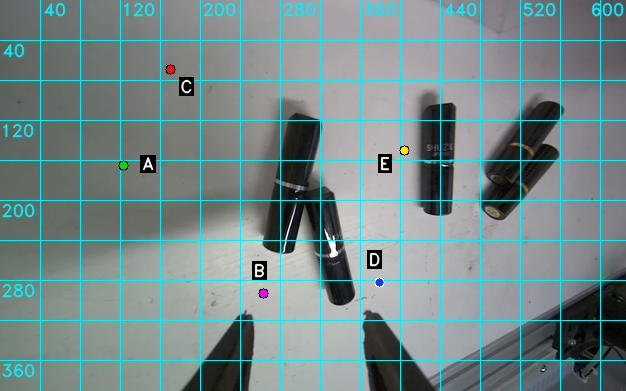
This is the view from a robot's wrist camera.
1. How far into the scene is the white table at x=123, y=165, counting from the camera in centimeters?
Around 11.8 centimetres.
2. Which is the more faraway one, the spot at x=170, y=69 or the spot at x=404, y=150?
The spot at x=404, y=150.
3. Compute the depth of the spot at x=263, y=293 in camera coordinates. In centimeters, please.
Around 16.0 centimetres.
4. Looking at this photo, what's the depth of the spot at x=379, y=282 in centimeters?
Around 19.5 centimetres.
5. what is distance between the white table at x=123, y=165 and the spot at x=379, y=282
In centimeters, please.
Around 18.7 centimetres.
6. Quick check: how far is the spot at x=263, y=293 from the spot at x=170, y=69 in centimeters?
Around 13.4 centimetres.
